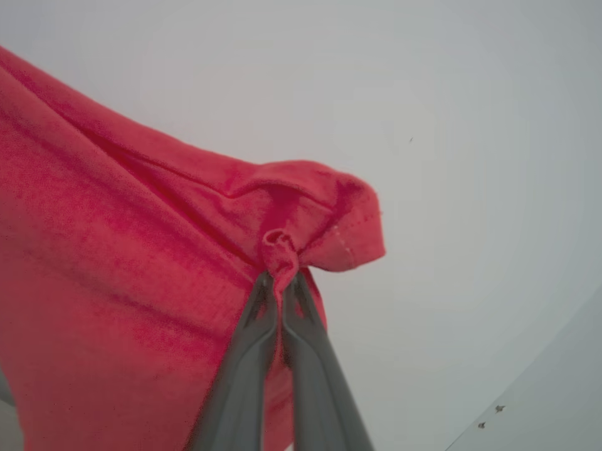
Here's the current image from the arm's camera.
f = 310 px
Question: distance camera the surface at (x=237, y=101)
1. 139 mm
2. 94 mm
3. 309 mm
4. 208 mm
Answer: 3

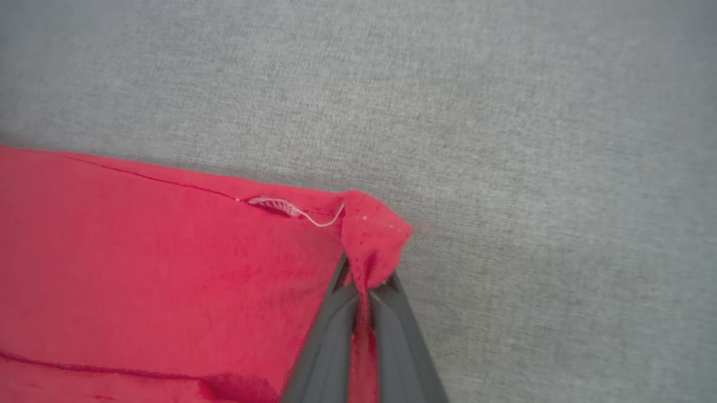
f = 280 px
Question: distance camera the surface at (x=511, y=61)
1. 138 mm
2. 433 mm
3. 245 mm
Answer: 1

